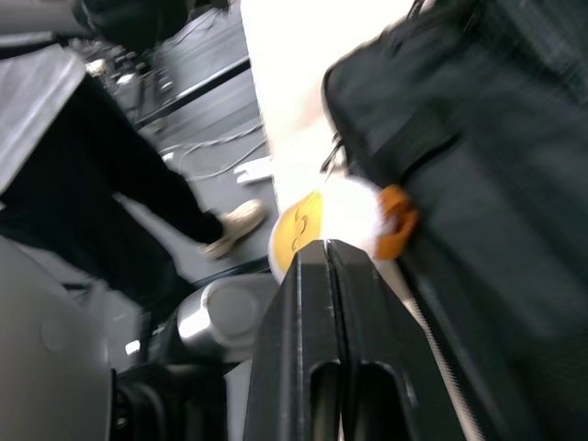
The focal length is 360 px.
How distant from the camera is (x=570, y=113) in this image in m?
0.145

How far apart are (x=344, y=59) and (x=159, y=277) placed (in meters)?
0.691

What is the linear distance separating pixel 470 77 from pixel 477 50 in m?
0.022

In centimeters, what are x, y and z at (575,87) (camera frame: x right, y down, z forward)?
(11.9, -5.6, 14.9)

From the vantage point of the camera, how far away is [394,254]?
0.149 m

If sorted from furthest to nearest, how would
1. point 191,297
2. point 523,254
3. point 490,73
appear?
point 191,297
point 490,73
point 523,254

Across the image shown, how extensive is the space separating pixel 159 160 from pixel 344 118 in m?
0.736

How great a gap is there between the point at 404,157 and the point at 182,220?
0.886 metres

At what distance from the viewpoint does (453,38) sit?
0.207 meters

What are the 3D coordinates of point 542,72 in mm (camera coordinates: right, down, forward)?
(114, -68, 162)

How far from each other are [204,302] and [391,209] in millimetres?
272

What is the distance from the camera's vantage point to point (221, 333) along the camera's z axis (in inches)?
14.23

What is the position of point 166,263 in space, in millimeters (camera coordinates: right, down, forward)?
(-292, 98, 827)

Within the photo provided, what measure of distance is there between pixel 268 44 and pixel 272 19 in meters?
0.047

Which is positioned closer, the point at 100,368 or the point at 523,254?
the point at 523,254

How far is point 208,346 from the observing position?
1.176 feet

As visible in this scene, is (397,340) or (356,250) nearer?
(397,340)

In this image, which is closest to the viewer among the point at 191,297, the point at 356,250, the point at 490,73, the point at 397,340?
the point at 397,340

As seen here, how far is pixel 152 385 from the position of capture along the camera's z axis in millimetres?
285

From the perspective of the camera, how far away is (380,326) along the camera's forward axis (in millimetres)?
62

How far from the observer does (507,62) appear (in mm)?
177

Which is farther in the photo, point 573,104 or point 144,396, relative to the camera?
point 144,396

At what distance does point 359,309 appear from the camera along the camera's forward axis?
65 millimetres
